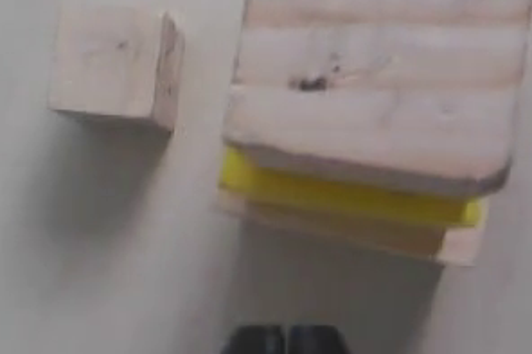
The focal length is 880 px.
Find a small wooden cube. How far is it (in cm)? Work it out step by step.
Pixel: (117, 53)
Edge pixels: (56, 56), (179, 73)
Span in pixels = √((179 - 56)² + (73 - 56)²) = 124 px
Real span ≈ 4.6 cm
Depth = focal length × real span / span in pixels = 880 × 4.6 / 124 = 32.6 cm
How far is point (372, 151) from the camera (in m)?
0.152
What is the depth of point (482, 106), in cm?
15.2
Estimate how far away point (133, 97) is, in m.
0.309
